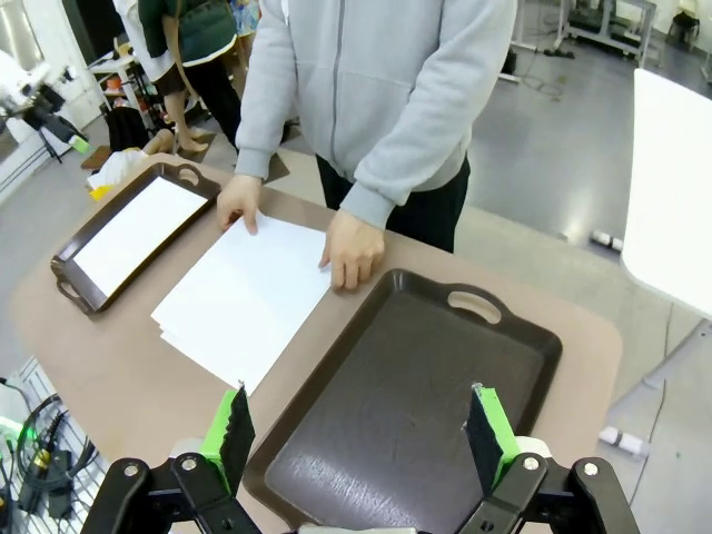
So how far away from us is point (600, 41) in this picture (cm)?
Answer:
Approximately 326.7 centimeters.
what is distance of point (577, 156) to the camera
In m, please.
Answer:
Approximately 2.191 meters.
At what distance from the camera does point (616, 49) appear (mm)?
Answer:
The camera is 3390 millimeters from point (616, 49).
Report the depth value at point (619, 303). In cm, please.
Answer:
I'd say 154.9 centimeters.
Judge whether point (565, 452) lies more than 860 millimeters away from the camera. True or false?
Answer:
false
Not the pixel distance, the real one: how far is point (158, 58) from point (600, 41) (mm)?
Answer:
approx 4250 millimeters
